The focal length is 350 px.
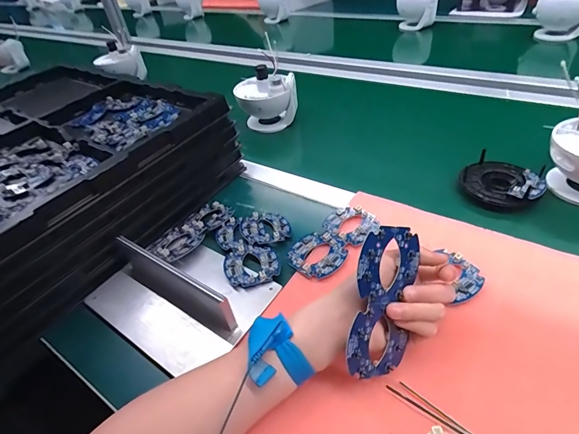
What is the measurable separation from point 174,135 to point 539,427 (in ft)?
1.59

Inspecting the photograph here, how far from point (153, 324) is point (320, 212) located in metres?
0.25

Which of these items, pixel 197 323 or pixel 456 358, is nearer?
pixel 456 358

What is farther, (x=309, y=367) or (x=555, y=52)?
(x=555, y=52)

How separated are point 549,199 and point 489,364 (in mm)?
284

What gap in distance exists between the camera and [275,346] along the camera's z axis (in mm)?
287

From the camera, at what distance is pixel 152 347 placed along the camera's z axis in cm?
37.0

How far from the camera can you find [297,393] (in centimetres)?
30.2

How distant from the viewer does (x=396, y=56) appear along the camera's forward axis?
3.841 ft

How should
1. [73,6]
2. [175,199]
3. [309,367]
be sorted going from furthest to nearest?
[73,6] → [175,199] → [309,367]

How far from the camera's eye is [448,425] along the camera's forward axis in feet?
0.93

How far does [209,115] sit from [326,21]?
1257 millimetres

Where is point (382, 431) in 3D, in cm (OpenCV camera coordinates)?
(7.5, 17.3, 28.5)

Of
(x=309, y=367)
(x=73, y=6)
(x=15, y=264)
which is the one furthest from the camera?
(x=73, y=6)

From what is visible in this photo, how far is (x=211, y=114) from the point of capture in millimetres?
514

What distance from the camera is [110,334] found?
0.45m

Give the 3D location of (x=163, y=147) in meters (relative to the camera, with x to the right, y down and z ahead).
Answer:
(-0.165, -0.092, 0.464)

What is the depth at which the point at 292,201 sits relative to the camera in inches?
20.70

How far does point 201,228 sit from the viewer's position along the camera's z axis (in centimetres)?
48.1

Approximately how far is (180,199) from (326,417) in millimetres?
347

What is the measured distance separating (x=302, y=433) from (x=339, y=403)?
39 mm

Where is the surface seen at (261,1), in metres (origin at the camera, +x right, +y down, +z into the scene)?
(-0.104, -0.796, 1.302)

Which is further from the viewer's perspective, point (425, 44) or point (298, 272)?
point (425, 44)
